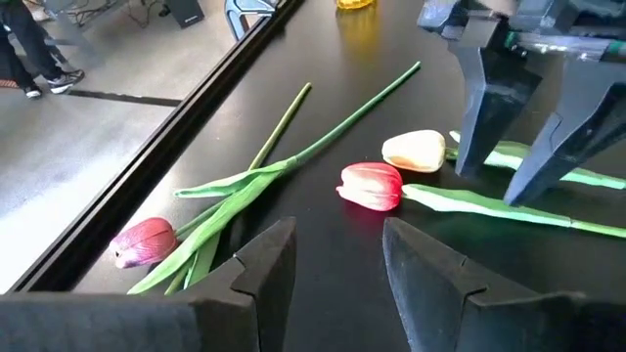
(1) If the gripper swept sideways toward the cream tulip seen at (414, 151), which of its sides, right or left, would the gripper reach first, as seen from the camera?
Solution: Left
(2) If someone pokes the left side of the green leaf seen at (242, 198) from the camera's perspective, does it slide closer or farther with respect to the cream tulip seen at (414, 151)?
Solution: Closer
(3) A curtain drawn sideways across the camera's view hides the red tulip seen at (370, 189) sooner than the green leaf. Was it drawn from the left or right?
Solution: Right
